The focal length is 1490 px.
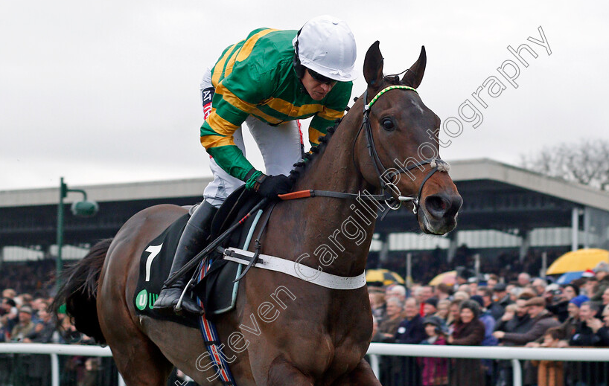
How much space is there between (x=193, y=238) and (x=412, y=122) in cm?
207

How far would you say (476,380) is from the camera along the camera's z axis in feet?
34.4

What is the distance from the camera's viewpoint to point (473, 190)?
4046 cm

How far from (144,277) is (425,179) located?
340 centimetres

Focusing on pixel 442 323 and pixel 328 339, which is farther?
pixel 442 323

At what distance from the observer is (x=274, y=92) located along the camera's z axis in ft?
25.0

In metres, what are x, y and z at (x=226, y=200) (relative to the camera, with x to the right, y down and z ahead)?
(-0.41, 0.04, 7.95)

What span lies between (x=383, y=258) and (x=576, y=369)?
3824 cm

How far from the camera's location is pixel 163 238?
935 cm

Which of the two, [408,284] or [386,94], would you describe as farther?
[408,284]

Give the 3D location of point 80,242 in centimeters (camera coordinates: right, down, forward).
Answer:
(-928, 204, 6195)

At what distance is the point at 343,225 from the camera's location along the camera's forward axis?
23.0 feet

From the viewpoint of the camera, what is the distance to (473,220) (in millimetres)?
46838

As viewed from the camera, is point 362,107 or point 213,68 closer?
point 362,107

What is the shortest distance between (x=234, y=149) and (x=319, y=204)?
0.67 m

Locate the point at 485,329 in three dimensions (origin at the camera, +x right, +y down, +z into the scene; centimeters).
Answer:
(166, 125, 1368)

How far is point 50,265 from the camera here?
59.3 metres

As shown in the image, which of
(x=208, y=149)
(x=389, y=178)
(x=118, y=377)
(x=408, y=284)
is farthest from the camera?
(x=408, y=284)

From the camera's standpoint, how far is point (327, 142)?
7.42 meters

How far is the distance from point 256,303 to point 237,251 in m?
0.45

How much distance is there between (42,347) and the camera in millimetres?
13666

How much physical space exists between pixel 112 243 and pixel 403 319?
4.44m

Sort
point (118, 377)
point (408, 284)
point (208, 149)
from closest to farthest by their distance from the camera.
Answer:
1. point (208, 149)
2. point (118, 377)
3. point (408, 284)
